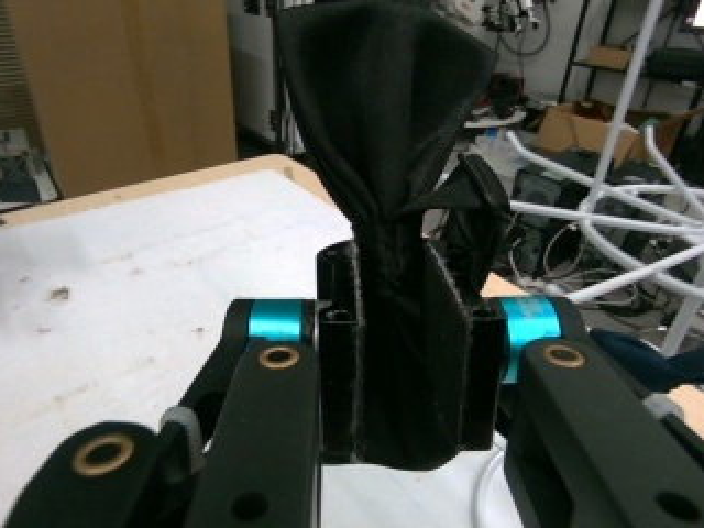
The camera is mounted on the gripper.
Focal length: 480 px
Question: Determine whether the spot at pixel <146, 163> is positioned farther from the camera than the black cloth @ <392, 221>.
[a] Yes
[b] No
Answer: [a]

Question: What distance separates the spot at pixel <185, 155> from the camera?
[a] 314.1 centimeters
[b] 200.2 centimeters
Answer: [b]

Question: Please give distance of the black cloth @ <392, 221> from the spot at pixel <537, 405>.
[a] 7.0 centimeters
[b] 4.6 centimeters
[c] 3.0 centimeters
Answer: [b]

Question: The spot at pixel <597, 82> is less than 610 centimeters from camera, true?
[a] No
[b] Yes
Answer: [b]

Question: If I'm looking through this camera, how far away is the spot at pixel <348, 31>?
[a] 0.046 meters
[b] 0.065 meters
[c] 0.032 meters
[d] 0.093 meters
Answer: [d]

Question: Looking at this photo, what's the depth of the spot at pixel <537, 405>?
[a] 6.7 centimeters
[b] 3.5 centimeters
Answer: [a]

